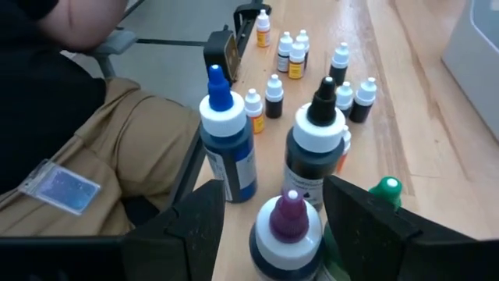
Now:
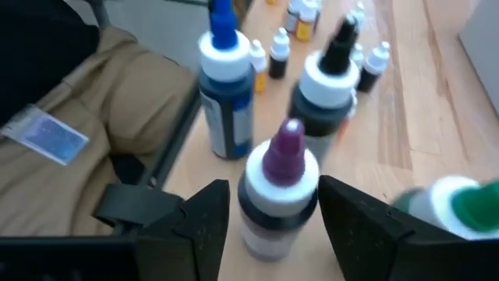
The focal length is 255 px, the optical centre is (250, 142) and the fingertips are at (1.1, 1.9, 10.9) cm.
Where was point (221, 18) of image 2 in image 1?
[217, 87]
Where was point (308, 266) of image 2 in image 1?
out of view
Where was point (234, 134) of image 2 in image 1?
[238, 182]
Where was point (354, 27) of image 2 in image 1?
[334, 80]
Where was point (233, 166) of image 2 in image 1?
[240, 208]
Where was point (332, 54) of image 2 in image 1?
[318, 108]
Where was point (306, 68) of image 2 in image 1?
[297, 120]
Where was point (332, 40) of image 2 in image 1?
[316, 96]
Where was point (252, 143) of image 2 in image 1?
[256, 183]
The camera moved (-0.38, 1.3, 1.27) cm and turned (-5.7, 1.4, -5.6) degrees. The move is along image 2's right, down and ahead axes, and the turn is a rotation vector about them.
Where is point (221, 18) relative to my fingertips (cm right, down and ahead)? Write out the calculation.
Same point in image 1: (217, 87)
Lens distortion: small
Corrected for the turn = (217, 87) rotated by (5.7, -1.4, 5.6) degrees = (217, 56)
Disparity in y = 56 − 18 = 38 px
Pixels from centre = 56 − 142 = -86 px
Depth = (focal length × move down − pixels from centre × move ahead) ÷ disparity = (255 × 1.3 − (-86) × 1.27) ÷ 38 = (331.5 − (-109.22)) ÷ 38 = 440.72 ÷ 38 = 11.6 cm
Right of the camera = (x − centre x) × depth ÷ focal length = (221 − 250) × 11.6 ÷ 255 = -1.3 cm
Down from the camera = (y − centre y) × depth ÷ focal length = (18 − 142) × 11.6 ÷ 255 = -5.6 cm
Offset = (right, down, depth) − fingertips = (-1.3, -5.6, 11.6) − (1.1, 1.9, 10.9) = (-2.4, -7.5, 0.7) cm
Between the fingers? no
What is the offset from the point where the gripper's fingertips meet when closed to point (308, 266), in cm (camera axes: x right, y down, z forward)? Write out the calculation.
Same point in image 1: out of view, so can't triangulate
Depth by eye ≈ 16.0 cm
Right of the camera = (x − centre x) × depth ÷ focal length = (308 − 250) × 16.0 ÷ 255 = 3.6 cm
Down from the camera = (y − centre y) × depth ÷ focal length = (266 − 142) × 16.0 ÷ 255 = 7.8 cm
Offset = (right, down, depth) − fingertips = (3.6, 7.8, 16.0) − (1.1, 1.9, 10.9) = (2.5, 5.9, 5.1) cm
Between the fingers? no
